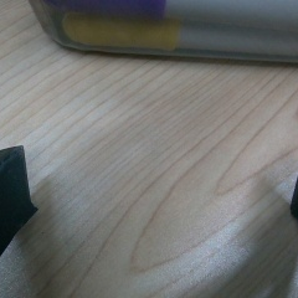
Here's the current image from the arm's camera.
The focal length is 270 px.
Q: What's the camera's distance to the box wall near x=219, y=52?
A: roughly 121 mm
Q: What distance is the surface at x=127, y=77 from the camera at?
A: roughly 121 mm
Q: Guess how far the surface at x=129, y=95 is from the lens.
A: roughly 117 mm
